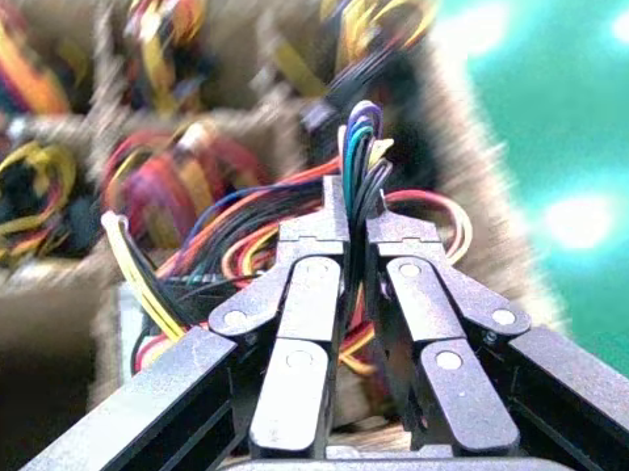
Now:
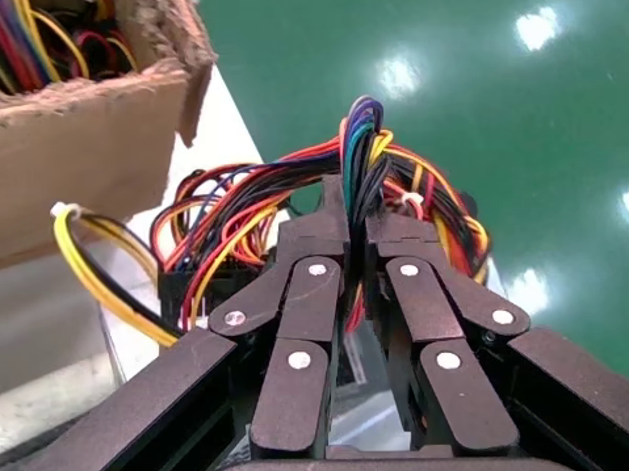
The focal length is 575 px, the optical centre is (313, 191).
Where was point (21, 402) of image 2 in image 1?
out of view
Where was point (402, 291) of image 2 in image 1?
on the gripper
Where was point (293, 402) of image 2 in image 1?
on the gripper
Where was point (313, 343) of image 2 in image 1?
on the gripper
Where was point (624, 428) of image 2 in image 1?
on the gripper
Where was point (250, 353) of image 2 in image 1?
on the gripper
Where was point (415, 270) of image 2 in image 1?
on the gripper
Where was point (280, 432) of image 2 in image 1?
on the gripper
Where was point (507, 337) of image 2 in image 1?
on the gripper
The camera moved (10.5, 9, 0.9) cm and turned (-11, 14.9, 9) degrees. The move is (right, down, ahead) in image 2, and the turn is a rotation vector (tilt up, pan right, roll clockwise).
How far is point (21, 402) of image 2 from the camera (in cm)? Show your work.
In image 1: out of view, so can't triangulate
Estimated depth ≈ 27.8 cm
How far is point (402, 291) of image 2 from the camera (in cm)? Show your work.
In image 1: it moves with the camera, so can't triangulate
Estimated depth ≈ 10.7 cm
